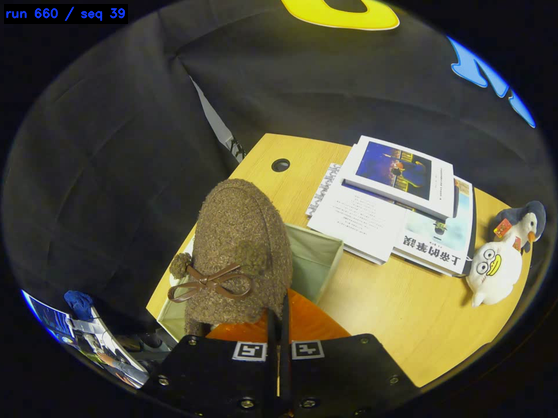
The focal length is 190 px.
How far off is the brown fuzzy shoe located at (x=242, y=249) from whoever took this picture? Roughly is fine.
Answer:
117 mm.
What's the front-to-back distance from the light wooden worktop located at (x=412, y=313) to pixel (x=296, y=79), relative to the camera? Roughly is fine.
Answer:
190 mm.
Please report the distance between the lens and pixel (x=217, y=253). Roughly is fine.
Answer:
117 mm.
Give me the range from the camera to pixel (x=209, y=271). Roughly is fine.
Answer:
111 mm.
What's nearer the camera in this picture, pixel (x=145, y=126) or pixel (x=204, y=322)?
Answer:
Pixel (x=204, y=322).
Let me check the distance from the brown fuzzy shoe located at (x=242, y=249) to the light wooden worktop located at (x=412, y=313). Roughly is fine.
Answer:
390 mm.
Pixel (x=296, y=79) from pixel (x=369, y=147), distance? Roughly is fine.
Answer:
329 mm.
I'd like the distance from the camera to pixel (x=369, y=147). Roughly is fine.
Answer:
388 mm.
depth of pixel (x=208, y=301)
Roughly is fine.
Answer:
98 mm.
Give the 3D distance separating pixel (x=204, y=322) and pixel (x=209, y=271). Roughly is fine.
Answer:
39 mm.
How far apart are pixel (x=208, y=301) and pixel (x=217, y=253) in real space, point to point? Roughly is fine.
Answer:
36 mm.
